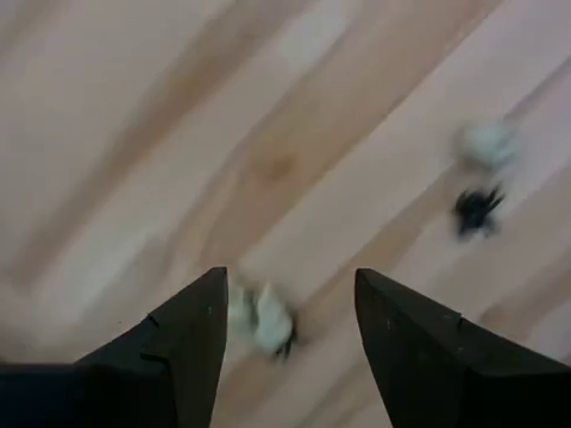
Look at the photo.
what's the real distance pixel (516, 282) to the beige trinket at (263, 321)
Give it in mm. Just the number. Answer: 152
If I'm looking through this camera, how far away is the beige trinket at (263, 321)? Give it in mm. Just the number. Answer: 203
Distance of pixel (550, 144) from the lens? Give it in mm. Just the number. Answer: 206
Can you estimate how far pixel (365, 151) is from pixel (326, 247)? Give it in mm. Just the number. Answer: 54
